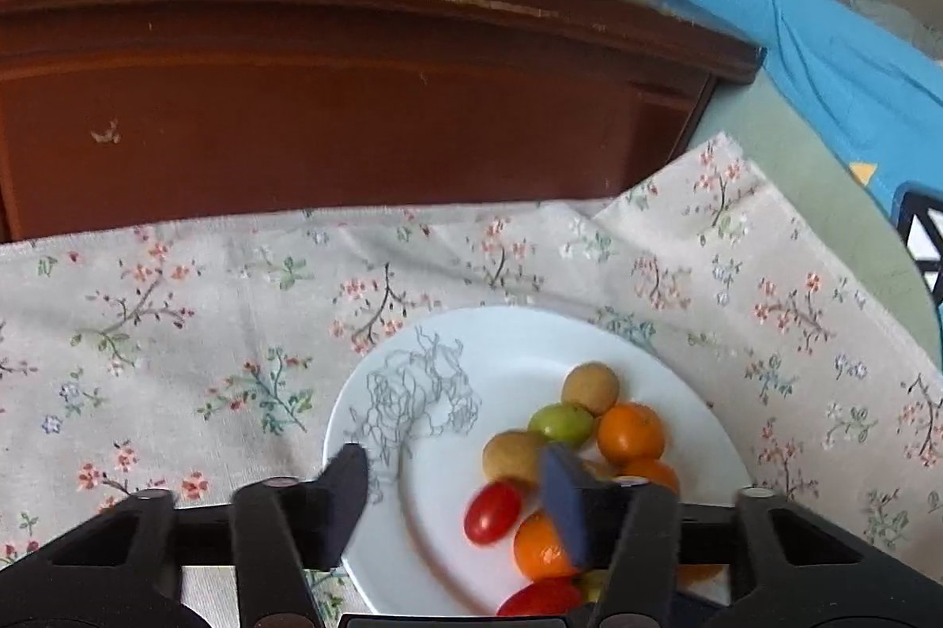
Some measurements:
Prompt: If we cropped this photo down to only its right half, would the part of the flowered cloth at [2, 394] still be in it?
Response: No

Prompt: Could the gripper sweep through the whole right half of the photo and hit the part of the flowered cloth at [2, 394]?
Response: No

